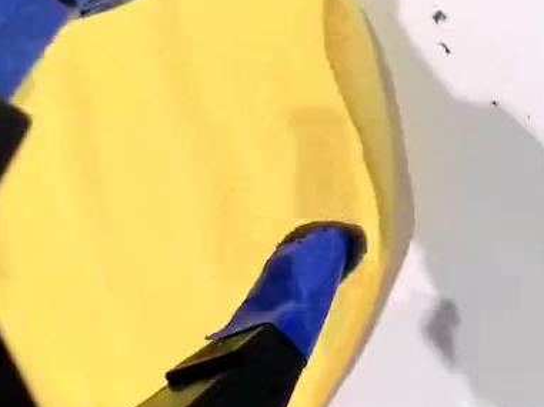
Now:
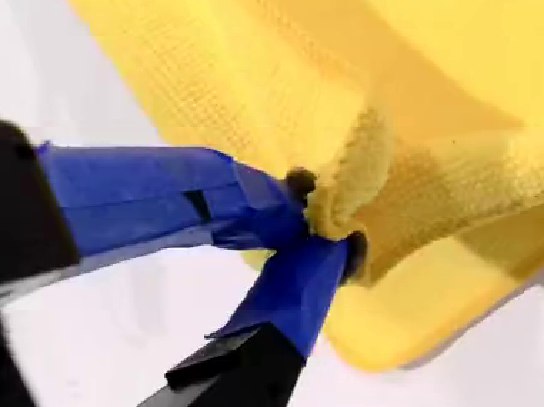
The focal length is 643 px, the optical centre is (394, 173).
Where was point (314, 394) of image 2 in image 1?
out of view
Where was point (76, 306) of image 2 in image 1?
out of view
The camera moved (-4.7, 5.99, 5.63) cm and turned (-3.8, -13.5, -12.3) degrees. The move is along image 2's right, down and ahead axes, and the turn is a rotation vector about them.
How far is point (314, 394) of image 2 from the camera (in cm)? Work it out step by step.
Match in image 1: out of view, so can't triangulate
Depth ≈ 29.2 cm
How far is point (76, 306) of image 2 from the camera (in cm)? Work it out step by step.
Match in image 1: out of view, so can't triangulate
Depth ≈ 47.3 cm
